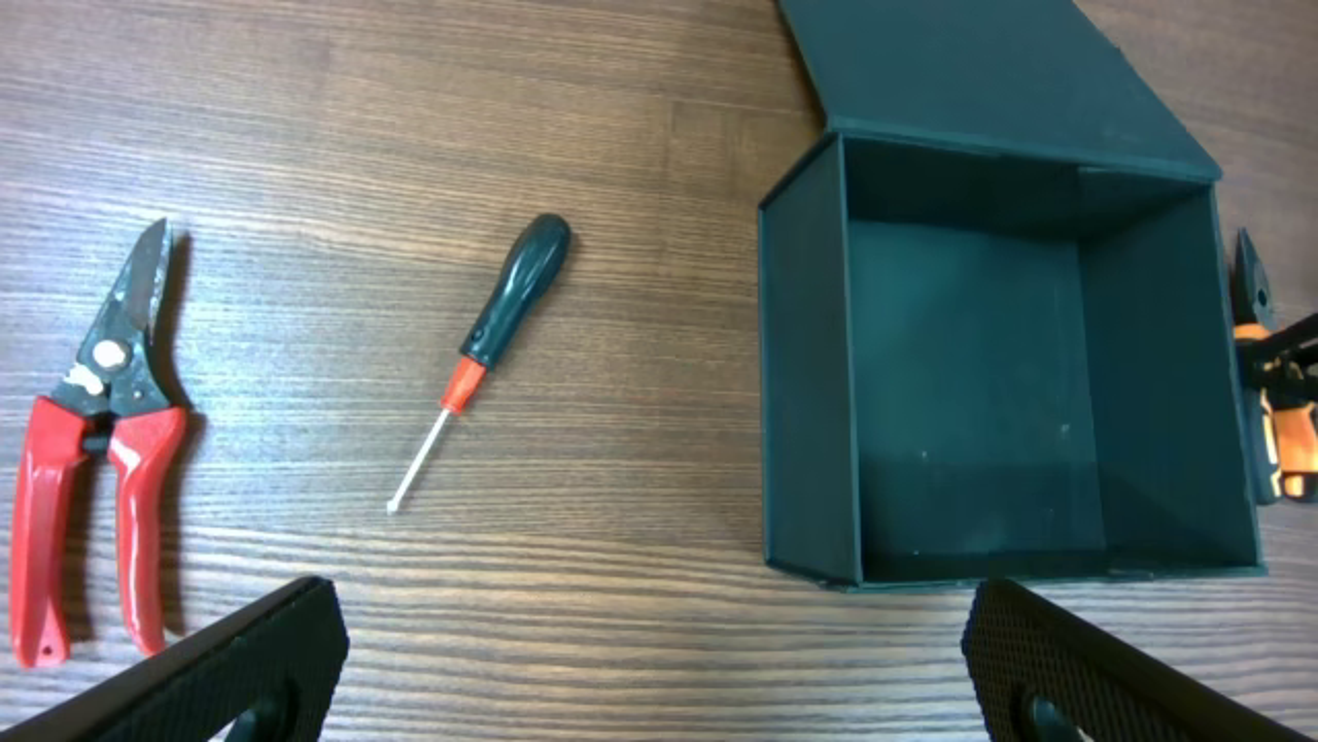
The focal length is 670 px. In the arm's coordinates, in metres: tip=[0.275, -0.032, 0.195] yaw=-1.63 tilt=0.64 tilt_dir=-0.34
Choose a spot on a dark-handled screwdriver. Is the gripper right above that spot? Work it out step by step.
Dark-handled screwdriver: at (538, 254)
Where the gripper would land: (558, 519)
Error right in the picture ≈ -0.015 m
Error up in the picture ≈ 0.115 m
Picture right, in the arm's axes = (cos(yaw), sin(yaw)) = (cos(-1.63), sin(-1.63)) = (-0.059, -0.998)
Picture up, in the arm's axes = (-sin(yaw), cos(yaw)) = (0.998, -0.059)
Move = error right · picture right + error up · picture up = -0.015 · (-0.059, -0.998) + 0.115 · (0.998, -0.059) = (0.116, 0.008) m
Target = tip + move = (0.275, -0.032) + (0.116, 0.008) = (0.391, -0.024) m
Length of the move = √(0.116² + 0.008²) = 0.116 m
Lined up (within 0.02 m)? 0.116 ≥ 0.02, so no
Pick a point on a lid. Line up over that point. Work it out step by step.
Lid: at (995, 75)
Where the gripper would land: (558, 519)
Error right in the picture ≈ 0.195 m
Error up in the picture ≈ 0.211 m
Picture right, in the arm's axes = (cos(yaw), sin(yaw)) = (cos(-1.63), sin(-1.63)) = (-0.059, -0.998)
Picture up, in the arm's axes = (-sin(yaw), cos(yaw)) = (0.998, -0.059)
Move = error right · picture right + error up · picture up = 0.195 · (-0.059, -0.998) + 0.211 · (0.998, -0.059) = (0.199, -0.207) m
Target = tip + move = (0.275, -0.032) + (0.199, -0.207) = (0.474, -0.239) m
Length of the move = √(0.199² + (-0.207)²) = 0.287 m
Already lined up (within 0.02 m)? 0.287 ≥ 0.02, so no
